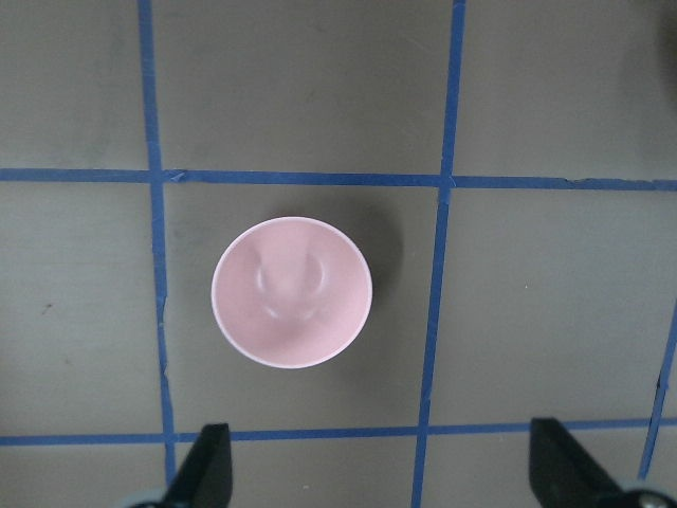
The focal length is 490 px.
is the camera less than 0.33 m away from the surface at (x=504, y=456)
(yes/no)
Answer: no
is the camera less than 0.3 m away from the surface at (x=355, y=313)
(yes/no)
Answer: no
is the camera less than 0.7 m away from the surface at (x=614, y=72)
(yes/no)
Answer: yes
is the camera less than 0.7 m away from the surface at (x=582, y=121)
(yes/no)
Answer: yes
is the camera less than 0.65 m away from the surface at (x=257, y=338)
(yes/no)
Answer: yes
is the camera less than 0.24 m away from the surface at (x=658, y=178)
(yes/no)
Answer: no
